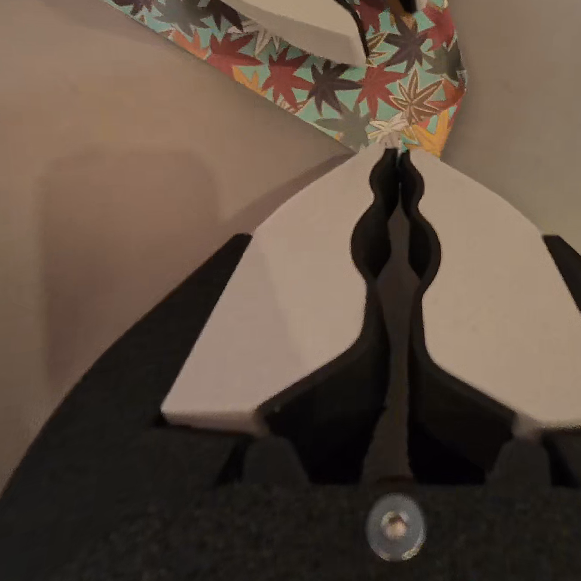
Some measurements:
1. What's the camera depth reading for pixel (137, 136), in m?
0.159 m
2. Quick one: pixel (55, 249) nearer the lens than pixel (338, 14)? Yes or no?
No
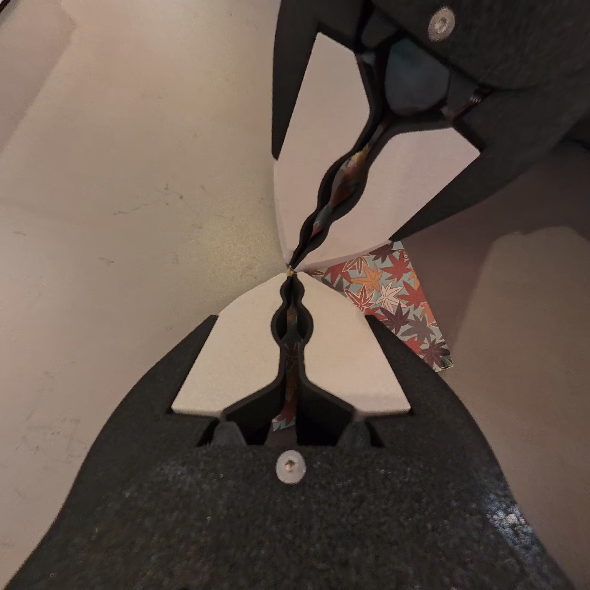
3. What's the camera depth reading for pixel (42, 99), in m?
0.162 m
4. Quick one: pixel (397, 365) nearer the lens than pixel (291, 284)? Yes or no?
Yes
